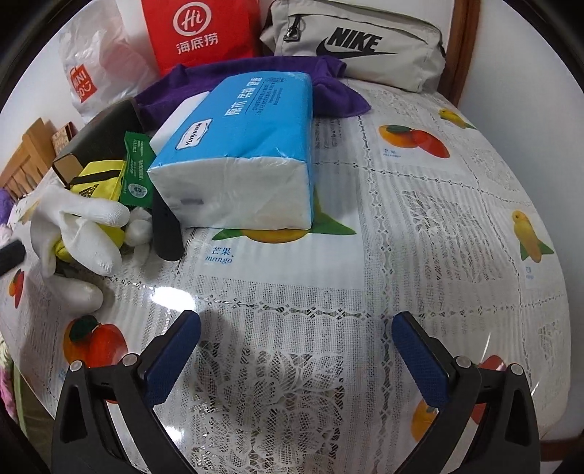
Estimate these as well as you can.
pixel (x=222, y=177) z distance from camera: 4 in
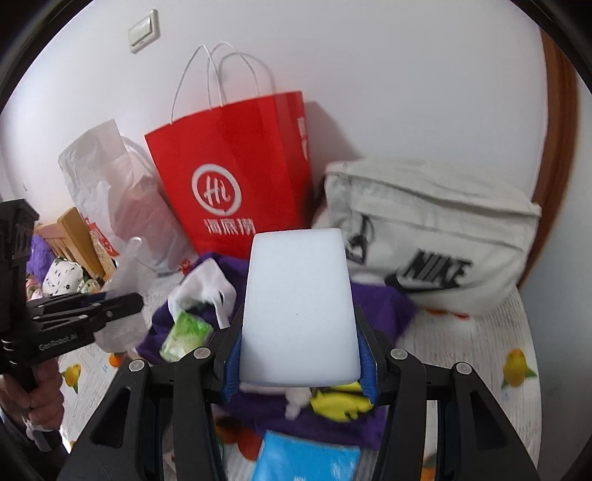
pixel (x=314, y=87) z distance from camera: 11 in
